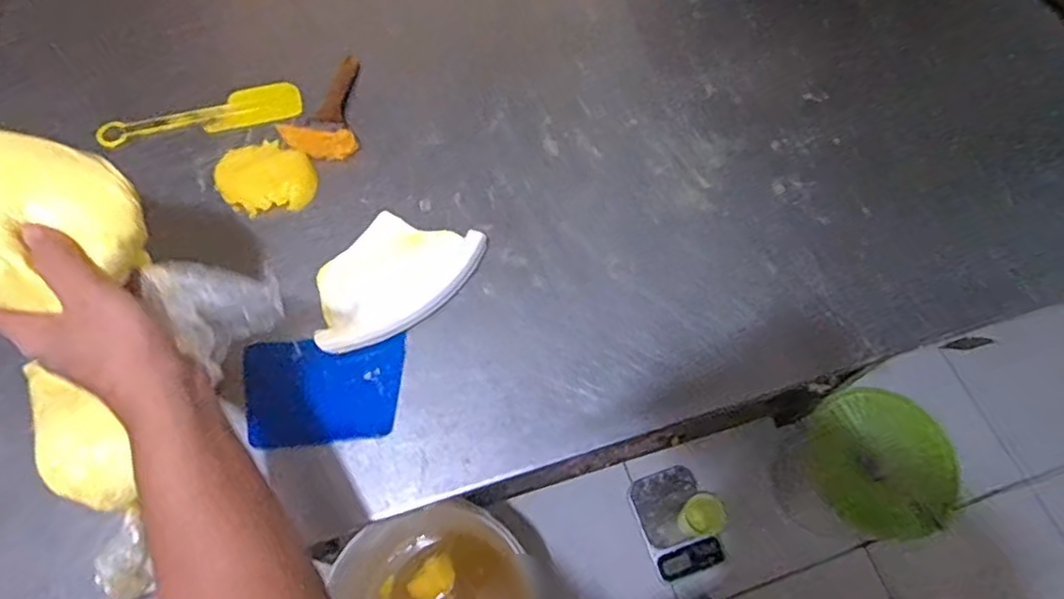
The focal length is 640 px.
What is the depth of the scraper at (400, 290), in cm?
56.3
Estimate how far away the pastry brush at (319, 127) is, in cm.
65.7
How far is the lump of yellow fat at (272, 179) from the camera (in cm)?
60.9
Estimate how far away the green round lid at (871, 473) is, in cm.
122.7
